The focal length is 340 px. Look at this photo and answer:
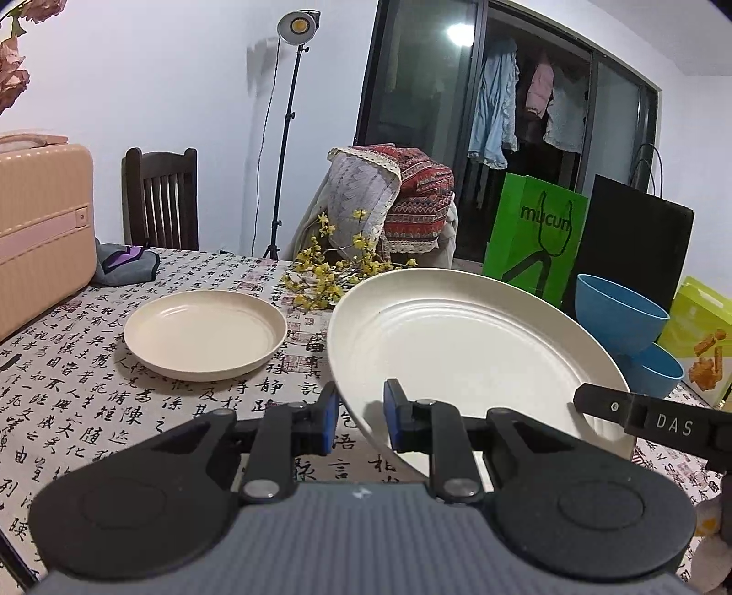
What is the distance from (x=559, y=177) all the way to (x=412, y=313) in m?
3.48

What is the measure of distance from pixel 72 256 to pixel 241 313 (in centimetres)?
30.2

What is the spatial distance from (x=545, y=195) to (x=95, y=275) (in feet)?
2.78

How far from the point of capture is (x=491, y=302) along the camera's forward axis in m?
0.25

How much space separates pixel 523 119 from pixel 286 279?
2.88 m

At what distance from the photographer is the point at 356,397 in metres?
0.15

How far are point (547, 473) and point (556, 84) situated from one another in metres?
3.43

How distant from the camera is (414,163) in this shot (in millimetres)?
1129

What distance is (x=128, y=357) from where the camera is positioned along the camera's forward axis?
1.060 feet

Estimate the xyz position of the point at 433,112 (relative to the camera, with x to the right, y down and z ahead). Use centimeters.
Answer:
(44.2, -122.5, 191.1)

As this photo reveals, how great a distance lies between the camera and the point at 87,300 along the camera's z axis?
1.338 feet

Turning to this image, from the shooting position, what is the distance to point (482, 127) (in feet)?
7.94

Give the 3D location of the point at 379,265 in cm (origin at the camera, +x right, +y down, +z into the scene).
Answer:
(2.8, -6.9, 60.3)

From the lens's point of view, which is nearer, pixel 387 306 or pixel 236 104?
pixel 387 306

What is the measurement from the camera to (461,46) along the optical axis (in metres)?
1.71

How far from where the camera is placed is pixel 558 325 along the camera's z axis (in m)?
0.23

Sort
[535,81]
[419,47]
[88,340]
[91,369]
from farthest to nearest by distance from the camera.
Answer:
[535,81], [419,47], [88,340], [91,369]

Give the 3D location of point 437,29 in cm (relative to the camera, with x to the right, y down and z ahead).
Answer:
(47.7, -179.0, 165.2)

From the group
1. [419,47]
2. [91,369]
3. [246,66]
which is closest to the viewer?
[91,369]

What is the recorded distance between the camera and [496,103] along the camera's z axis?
2281mm

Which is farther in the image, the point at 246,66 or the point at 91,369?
the point at 246,66

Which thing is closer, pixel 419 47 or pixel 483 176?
pixel 419 47

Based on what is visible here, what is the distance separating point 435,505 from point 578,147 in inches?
137.68
